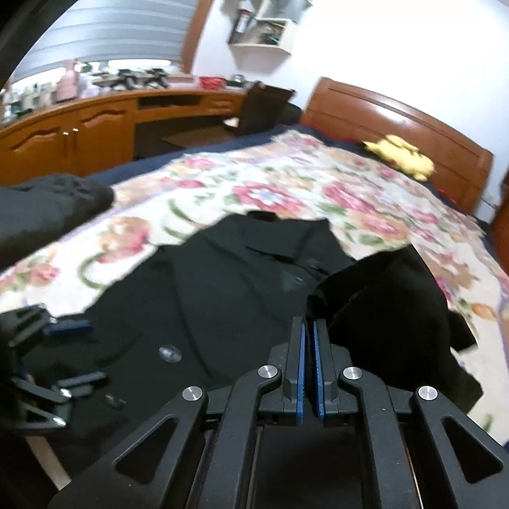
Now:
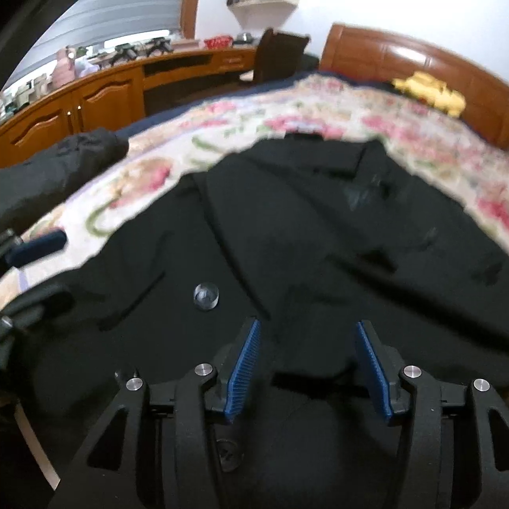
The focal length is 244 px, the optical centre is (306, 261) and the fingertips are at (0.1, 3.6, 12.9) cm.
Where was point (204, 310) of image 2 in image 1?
[169, 362]
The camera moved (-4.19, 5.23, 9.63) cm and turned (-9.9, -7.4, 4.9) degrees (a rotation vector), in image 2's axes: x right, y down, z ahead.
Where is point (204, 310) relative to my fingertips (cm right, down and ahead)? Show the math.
Same point in image 1: (169, 362)
Lens distortion: too large to triangulate
Depth ≈ 18.8 cm
Right of the camera ≈ -8.6 cm
Down from the camera ≈ 4.1 cm
From the fingertips = (right, down, depth) - fingertips = (-8.6, 4.1, 18.8) - (0.1, 3.6, 12.9) = (-8.7, 0.5, 5.9) cm
If I closed now, would that point be between the fingertips? no
